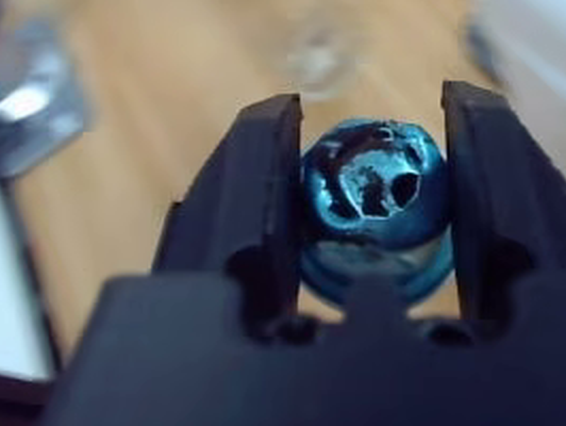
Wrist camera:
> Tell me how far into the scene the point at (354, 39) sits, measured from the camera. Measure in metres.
0.540 metres
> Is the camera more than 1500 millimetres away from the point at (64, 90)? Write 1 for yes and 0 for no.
0
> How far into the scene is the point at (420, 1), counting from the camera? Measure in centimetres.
52.6 centimetres
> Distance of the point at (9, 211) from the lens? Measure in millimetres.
629 millimetres
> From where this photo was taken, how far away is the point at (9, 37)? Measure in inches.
24.5 inches
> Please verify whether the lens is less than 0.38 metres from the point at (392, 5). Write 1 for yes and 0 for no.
0
